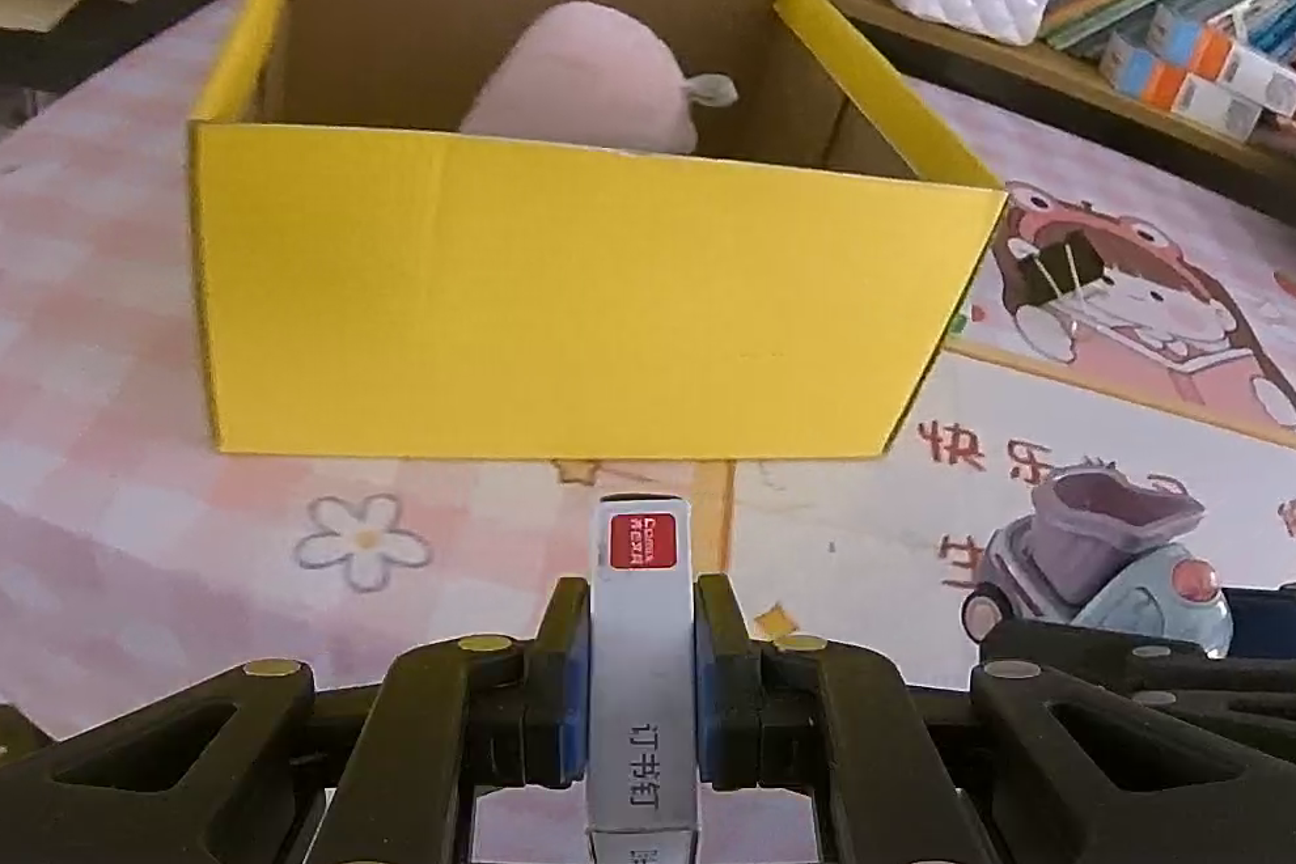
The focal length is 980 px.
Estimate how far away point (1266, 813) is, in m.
0.060
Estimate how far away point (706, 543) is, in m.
0.310
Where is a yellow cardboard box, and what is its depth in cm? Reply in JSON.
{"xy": [572, 300], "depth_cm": 27.8}
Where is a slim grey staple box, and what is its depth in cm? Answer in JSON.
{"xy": [640, 666], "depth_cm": 12.2}
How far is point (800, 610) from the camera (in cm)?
29.8
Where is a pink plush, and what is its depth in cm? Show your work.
Pixel: (585, 84)
Endpoints: (498, 65), (739, 93)
Span in the image = √((739 - 498)² + (93 - 65)²) = 243 px
Physical span ≈ 9.6 cm
Depth = focal length · physical span / span in the image = 980 · 9.6 / 243 = 38.7 cm
